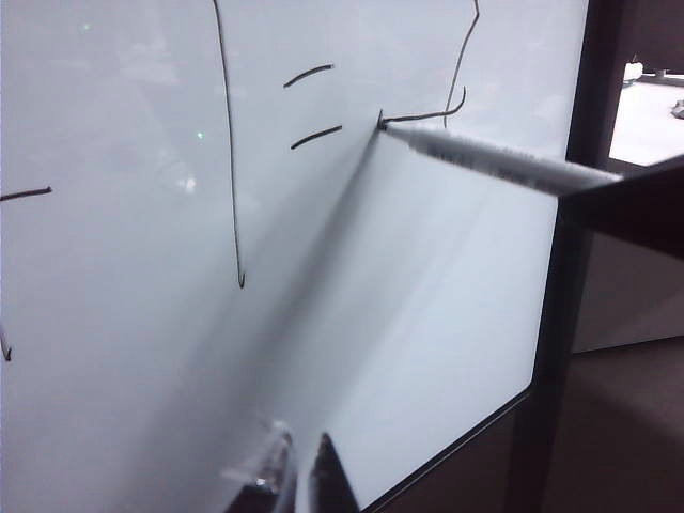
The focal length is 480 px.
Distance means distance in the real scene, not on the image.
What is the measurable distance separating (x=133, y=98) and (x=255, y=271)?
0.095 meters

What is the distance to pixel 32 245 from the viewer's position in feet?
0.583

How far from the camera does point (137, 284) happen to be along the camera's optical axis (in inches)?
8.14

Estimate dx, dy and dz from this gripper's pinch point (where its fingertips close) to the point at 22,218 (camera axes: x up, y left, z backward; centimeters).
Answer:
(5.2, 10.7, -7.8)

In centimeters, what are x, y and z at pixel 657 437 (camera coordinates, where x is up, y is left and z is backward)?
(-45.5, -77.6, -123.0)

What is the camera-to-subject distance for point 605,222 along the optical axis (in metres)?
0.191

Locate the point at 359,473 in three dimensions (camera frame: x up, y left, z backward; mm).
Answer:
(-160, -6, -361)

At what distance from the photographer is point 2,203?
0.167 meters

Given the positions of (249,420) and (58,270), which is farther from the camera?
(249,420)

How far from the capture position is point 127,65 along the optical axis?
176 millimetres

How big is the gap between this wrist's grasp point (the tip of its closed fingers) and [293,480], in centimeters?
24.8

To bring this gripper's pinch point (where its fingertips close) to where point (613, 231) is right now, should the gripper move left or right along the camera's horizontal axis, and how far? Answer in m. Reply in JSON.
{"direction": "right", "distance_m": 0.111}

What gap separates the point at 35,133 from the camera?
166 mm

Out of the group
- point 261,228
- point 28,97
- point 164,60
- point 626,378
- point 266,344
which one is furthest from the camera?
point 626,378

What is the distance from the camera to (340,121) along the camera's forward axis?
0.240 meters

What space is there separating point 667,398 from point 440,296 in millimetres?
1328

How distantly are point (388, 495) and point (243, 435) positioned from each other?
0.179 meters

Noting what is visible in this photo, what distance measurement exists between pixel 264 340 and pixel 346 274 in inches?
2.35

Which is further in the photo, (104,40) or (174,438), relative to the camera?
(174,438)

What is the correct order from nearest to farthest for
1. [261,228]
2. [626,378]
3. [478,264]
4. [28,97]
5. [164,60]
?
[28,97]
[164,60]
[261,228]
[478,264]
[626,378]

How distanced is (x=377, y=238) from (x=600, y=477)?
45.66 inches

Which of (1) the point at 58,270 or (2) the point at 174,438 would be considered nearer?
(1) the point at 58,270

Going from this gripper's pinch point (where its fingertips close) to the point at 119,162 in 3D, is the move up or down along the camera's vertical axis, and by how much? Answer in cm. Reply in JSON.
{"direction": "up", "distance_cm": 7.4}

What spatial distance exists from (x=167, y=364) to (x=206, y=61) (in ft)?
0.448

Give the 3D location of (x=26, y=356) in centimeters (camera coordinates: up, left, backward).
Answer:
(-3.8, 12.6, -19.0)

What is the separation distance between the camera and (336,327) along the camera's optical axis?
0.956 ft

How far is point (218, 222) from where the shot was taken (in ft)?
0.719
